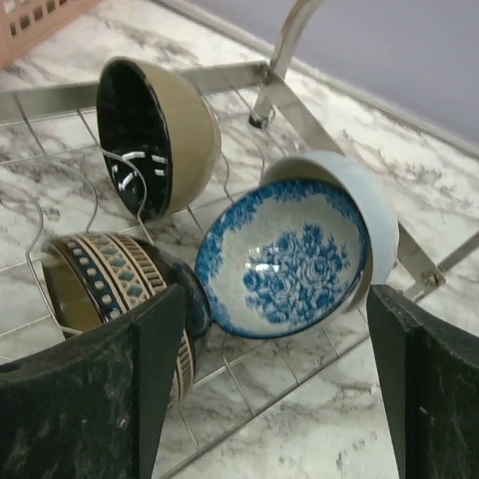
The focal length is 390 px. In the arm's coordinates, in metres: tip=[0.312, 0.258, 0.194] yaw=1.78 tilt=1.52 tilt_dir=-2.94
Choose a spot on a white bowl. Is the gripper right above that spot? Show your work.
White bowl: pixel (335, 169)
Spot straight below the gripper: (212, 404)
Offset right in the picture ≈ 0.042 m
Offset up in the picture ≈ 0.108 m
Picture right, in the arm's axes = (cos(yaw), sin(yaw)) = (cos(1.78), sin(1.78)) = (-0.208, 0.978)
Picture up, in the arm's axes = (-sin(yaw), cos(yaw)) = (-0.978, -0.208)
Move = offset right × picture right + offset up × picture up = 0.042 × (-0.208, 0.978) + 0.108 × (-0.978, -0.208) = (-0.114, 0.019) m
Goal = tip + move = (0.312, 0.258) + (-0.114, 0.019) = (0.198, 0.277) m
Distance to move = √((-0.114)² + 0.019²) = 0.116 m
Lined up (within 0.02 m)? 0.116 ≥ 0.02, so no
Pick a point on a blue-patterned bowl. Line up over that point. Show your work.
Blue-patterned bowl: pixel (281, 256)
Spot straight below the gripper: (212, 404)
Offset right in the picture ≈ 0.032 m
Offset up in the picture ≈ 0.092 m
Picture right, in the arm's axes = (cos(yaw), sin(yaw)) = (cos(1.78), sin(1.78)) = (-0.208, 0.978)
Picture up, in the arm's axes = (-sin(yaw), cos(yaw)) = (-0.978, -0.208)
Move = offset right × picture right + offset up × picture up = 0.032 × (-0.208, 0.978) + 0.092 × (-0.978, -0.208) = (-0.097, 0.012) m
Goal = tip + move = (0.312, 0.258) + (-0.097, 0.012) = (0.215, 0.270) m
Distance to move = √((-0.097)² + 0.012²) = 0.098 m
Already lined up (within 0.02 m)? 0.098 ≥ 0.02, so no
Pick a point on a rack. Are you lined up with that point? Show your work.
Rack: pixel (257, 85)
Spot straight below the gripper: (212, 404)
Offset right in the picture ≈ 0.002 m
Offset up in the picture ≈ 0.305 m
Picture right, in the arm's axes = (cos(yaw), sin(yaw)) = (cos(1.78), sin(1.78)) = (-0.208, 0.978)
Picture up, in the arm's axes = (-sin(yaw), cos(yaw)) = (-0.978, -0.208)
Move = offset right × picture right + offset up × picture up = 0.002 × (-0.208, 0.978) + 0.305 × (-0.978, -0.208) = (-0.299, -0.061) m
Goal = tip + move = (0.312, 0.258) + (-0.299, -0.061) = (0.013, 0.197) m
Distance to move = √((-0.299)² + (-0.061)²) = 0.305 m
Lined up (within 0.02 m)? 0.305 ≥ 0.02, so no
